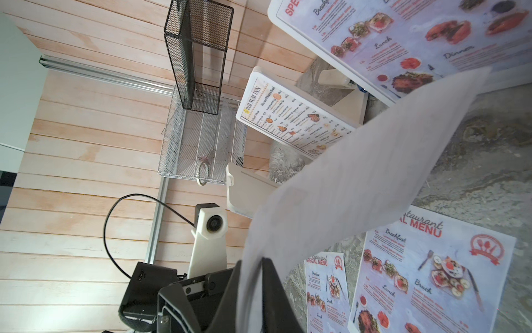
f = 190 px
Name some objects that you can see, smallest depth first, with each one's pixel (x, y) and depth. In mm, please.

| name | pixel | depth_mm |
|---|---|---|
| restaurant menu sheet | [399, 47] | 187 |
| restaurant menu sheet | [424, 271] | 215 |
| restaurant menu sheet | [279, 112] | 329 |
| white plastic holder | [353, 106] | 349 |
| restaurant menu sheet | [328, 303] | 361 |
| silver wire mesh basket | [199, 146] | 749 |

